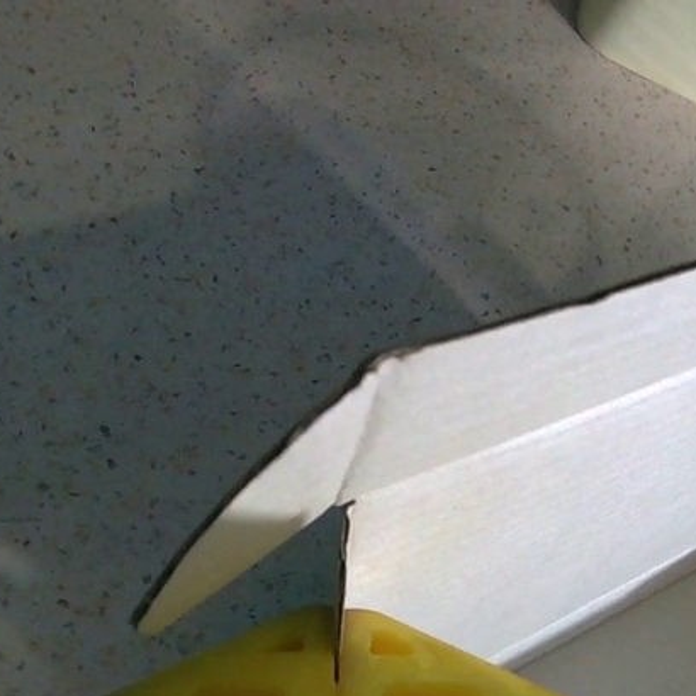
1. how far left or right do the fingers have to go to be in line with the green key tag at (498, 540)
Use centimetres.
no green key tag in view
